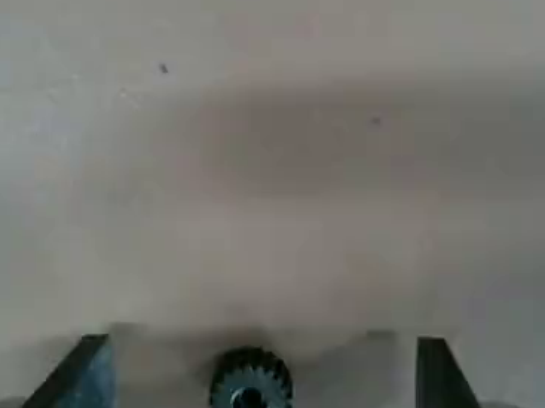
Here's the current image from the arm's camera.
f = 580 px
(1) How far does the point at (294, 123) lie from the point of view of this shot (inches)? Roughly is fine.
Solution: 6 in.
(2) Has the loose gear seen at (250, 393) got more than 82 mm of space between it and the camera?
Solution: Yes.
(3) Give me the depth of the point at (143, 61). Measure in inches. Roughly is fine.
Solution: 6 in.
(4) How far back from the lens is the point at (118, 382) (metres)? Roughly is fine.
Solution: 0.16 m.
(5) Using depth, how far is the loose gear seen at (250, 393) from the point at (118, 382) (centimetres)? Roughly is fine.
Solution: 4 cm.
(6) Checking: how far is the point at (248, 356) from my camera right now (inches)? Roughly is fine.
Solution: 6 in.
